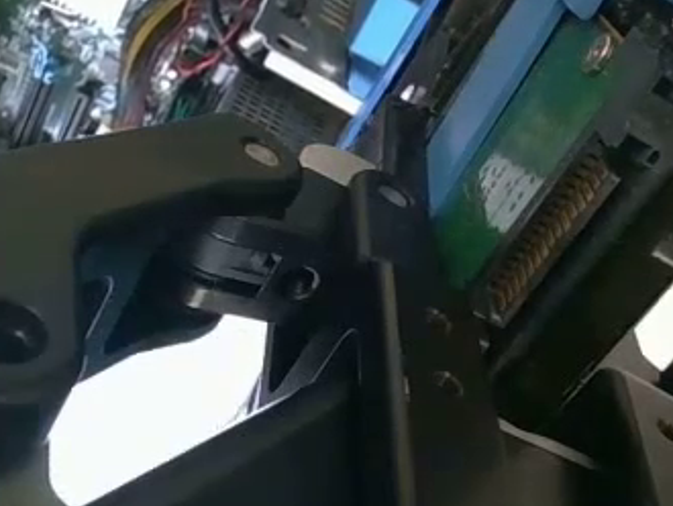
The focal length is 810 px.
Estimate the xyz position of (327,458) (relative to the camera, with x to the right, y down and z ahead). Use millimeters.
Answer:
(-1, 20, 79)

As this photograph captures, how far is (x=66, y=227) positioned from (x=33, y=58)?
396 millimetres

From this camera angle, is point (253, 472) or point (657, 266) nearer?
point (253, 472)

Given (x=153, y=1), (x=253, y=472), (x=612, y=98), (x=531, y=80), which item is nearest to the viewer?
(x=253, y=472)

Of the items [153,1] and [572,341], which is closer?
[572,341]

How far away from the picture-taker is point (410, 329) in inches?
3.48

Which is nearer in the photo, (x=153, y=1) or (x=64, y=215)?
(x=64, y=215)

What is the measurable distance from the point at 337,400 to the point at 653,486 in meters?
0.036

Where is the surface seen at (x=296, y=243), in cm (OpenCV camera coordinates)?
(-0.5, -0.1, 10.8)

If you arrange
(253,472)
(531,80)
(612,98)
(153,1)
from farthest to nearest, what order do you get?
(153,1)
(531,80)
(612,98)
(253,472)

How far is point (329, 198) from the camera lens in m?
0.117

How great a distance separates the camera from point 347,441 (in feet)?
0.269

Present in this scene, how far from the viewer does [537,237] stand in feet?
0.343

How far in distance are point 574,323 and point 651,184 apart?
0.022m

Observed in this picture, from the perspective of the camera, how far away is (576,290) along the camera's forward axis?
0.337 feet

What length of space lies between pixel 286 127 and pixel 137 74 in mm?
71

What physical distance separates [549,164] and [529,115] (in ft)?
0.049

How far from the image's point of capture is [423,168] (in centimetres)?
13.8

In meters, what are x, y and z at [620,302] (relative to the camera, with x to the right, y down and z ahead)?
(0.037, 0.007, 0.103)

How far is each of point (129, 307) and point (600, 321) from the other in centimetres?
6.0

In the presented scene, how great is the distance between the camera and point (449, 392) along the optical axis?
0.083 meters

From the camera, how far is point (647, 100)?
91 millimetres

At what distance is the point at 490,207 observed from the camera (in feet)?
0.373
